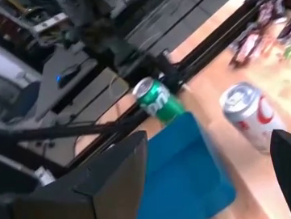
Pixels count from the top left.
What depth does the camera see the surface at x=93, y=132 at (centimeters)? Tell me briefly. The depth of the surface at x=93, y=132 is 72.2 centimeters.
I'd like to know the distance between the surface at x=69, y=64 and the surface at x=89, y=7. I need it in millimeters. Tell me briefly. The Euclidean distance from the surface at x=69, y=64 to the surface at x=89, y=7 measures 909 millimeters.
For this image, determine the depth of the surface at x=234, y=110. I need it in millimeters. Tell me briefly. From the viewpoint of this photo, the surface at x=234, y=110 is 354 millimeters away.
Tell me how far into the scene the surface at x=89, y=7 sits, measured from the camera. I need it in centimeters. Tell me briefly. From where the picture was taken, the surface at x=89, y=7 is about 39.6 centimeters away.
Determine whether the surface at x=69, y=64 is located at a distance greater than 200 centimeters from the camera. no
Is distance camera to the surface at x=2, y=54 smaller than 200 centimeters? no
